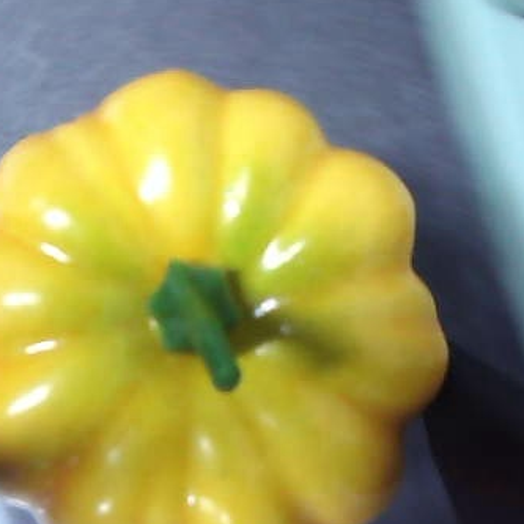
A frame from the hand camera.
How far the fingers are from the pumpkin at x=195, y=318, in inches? It's 1.7 inches.
